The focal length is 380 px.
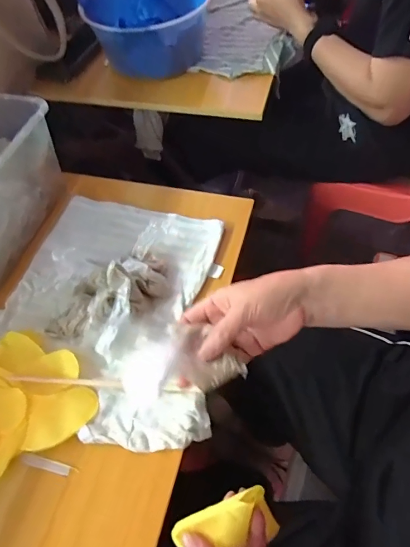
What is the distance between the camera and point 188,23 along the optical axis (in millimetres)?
624

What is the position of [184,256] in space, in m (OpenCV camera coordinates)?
(-0.029, -0.025, 0.544)

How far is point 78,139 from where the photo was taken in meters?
1.173

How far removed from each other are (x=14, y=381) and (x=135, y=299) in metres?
0.167

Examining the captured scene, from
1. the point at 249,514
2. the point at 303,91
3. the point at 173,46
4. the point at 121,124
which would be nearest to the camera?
the point at 249,514

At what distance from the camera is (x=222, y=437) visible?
0.770 meters

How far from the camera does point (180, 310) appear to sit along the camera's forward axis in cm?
48.8

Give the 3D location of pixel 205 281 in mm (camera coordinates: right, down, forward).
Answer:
(0, 11, 523)

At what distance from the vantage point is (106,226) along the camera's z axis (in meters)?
0.579

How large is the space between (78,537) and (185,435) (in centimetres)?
16.0

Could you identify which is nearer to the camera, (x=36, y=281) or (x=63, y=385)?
(x=63, y=385)

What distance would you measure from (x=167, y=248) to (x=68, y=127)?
0.789 metres

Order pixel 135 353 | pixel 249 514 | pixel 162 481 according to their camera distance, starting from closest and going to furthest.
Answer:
pixel 249 514, pixel 162 481, pixel 135 353

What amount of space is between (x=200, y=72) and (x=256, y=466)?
76.6 centimetres

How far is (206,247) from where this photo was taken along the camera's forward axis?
53.2 centimetres

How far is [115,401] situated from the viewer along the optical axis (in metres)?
0.448

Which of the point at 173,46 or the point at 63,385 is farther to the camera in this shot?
the point at 173,46

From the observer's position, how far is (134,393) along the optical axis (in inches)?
17.77

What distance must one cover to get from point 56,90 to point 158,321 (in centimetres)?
50.6

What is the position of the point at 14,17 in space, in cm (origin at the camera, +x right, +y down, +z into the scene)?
(-30.4, -41.0, 62.0)

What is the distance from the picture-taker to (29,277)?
552mm

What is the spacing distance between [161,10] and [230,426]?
0.792 meters

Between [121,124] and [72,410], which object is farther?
[121,124]
